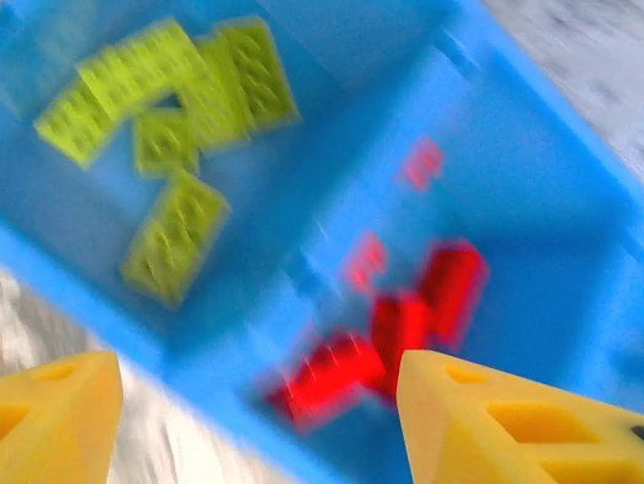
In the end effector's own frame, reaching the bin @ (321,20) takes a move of four centimetres to the right, four centimetres up and twenty-four centimetres forward.
